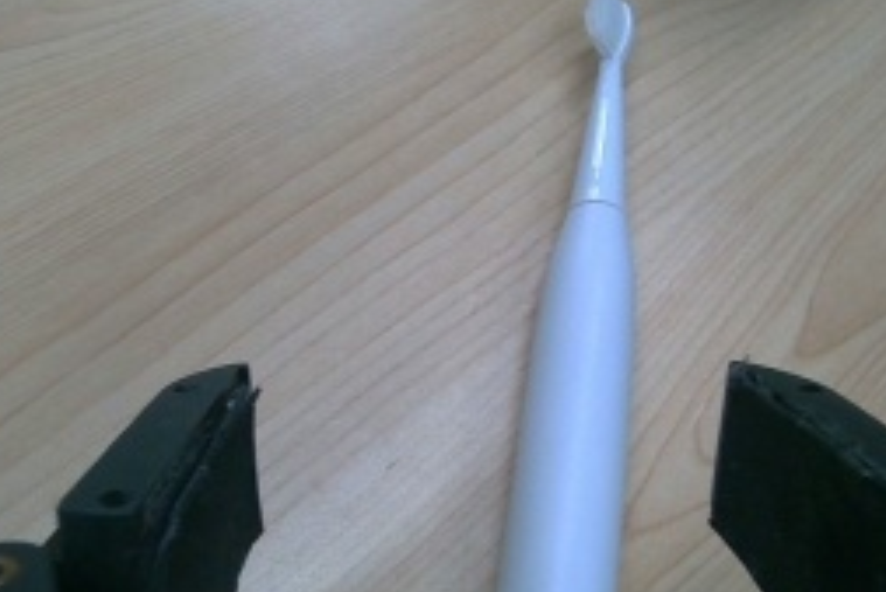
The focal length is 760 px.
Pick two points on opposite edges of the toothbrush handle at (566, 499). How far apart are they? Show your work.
True size ≈ 2.4 cm
Endpoints: (513, 494), (621, 505)
Apparent size = √((621 − 513)² + (505 − 494)²) = 109 px
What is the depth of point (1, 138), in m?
0.218
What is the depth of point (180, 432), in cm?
8.2
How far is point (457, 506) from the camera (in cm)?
18.0
